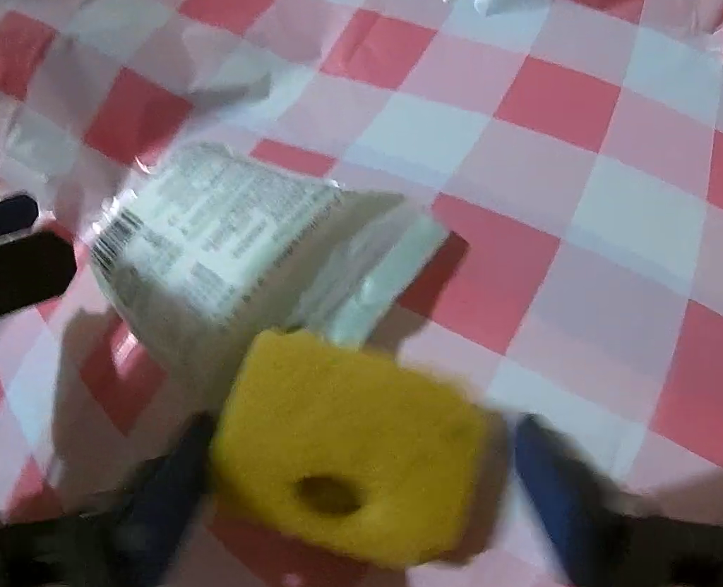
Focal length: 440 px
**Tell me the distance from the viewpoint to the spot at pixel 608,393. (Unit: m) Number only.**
0.123

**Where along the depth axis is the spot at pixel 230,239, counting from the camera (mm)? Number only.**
136

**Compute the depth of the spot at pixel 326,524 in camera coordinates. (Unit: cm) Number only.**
9.5

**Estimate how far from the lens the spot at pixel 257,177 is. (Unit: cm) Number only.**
15.1

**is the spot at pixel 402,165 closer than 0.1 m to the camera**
no

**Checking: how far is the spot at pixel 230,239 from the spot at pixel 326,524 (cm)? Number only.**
9.1

